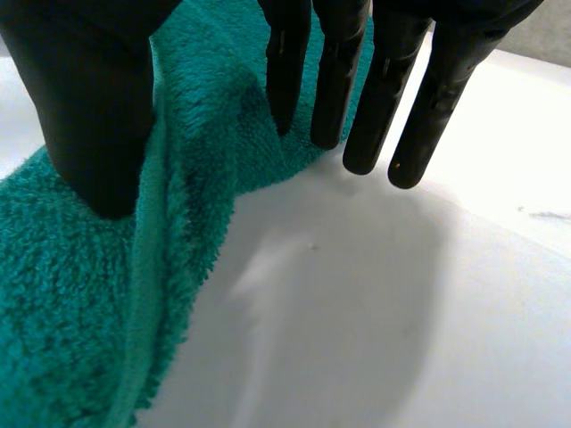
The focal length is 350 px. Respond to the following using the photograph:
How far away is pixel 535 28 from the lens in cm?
53.5

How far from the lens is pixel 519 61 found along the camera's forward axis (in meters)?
0.506
